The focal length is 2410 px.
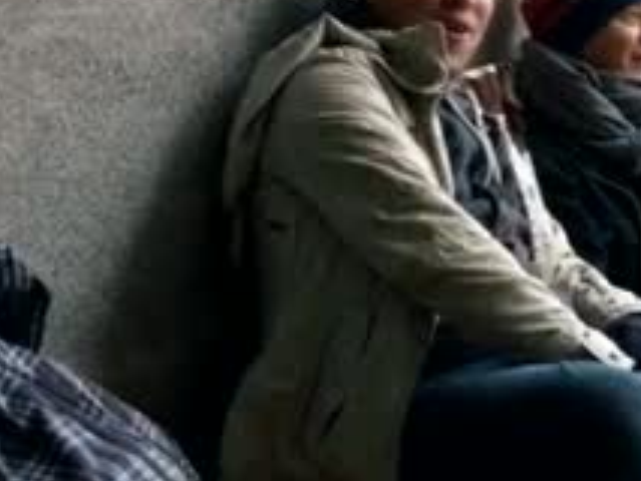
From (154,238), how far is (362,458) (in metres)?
0.67

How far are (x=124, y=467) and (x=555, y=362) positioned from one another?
922mm

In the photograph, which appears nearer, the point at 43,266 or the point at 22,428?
the point at 22,428

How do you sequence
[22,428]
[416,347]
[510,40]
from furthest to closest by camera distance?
[510,40], [416,347], [22,428]

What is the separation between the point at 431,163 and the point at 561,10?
68cm

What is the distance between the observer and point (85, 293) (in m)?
4.51

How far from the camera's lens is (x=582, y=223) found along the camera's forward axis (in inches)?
191

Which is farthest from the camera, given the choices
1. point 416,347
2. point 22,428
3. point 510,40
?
point 510,40

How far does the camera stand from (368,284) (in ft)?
14.0

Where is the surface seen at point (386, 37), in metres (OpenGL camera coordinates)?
(0.12, 0.37, -4.44)

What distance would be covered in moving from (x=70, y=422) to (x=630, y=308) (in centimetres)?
132

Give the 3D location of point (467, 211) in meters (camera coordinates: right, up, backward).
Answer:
(0.27, 0.05, -4.42)

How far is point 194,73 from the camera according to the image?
4669mm

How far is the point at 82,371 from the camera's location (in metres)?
4.51

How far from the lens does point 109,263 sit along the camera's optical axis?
454 cm

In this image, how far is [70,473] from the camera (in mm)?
3387

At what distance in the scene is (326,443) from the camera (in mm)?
4264

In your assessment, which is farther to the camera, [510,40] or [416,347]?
[510,40]

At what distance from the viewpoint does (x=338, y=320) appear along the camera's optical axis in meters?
4.28

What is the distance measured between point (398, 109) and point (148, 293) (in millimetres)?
623

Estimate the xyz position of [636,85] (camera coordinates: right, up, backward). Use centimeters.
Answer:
(64, 32, -488)

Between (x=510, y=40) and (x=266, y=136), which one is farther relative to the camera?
(x=510, y=40)

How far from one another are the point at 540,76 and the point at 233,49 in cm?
63
